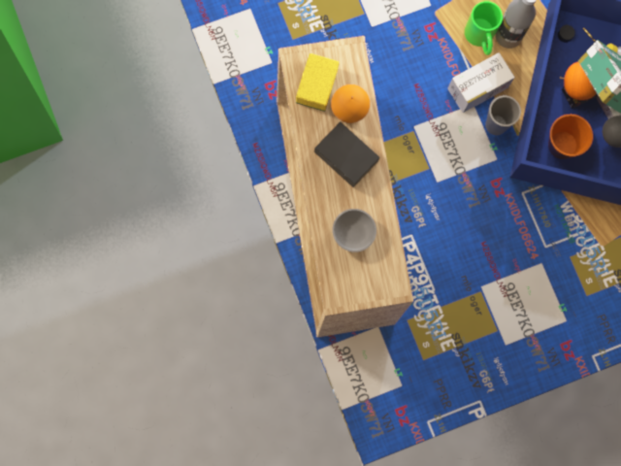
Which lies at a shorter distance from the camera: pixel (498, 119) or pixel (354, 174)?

pixel (354, 174)

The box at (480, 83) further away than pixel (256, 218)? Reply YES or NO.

NO

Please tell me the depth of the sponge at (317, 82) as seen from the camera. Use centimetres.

approximately 235 centimetres

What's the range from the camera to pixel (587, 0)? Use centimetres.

approximately 270 centimetres

